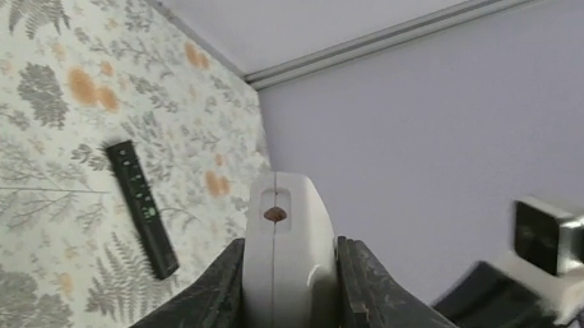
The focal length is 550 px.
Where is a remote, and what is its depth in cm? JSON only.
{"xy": [125, 162], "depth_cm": 56.9}
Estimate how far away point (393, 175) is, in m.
0.98
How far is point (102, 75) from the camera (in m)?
0.59
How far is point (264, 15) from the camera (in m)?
0.89
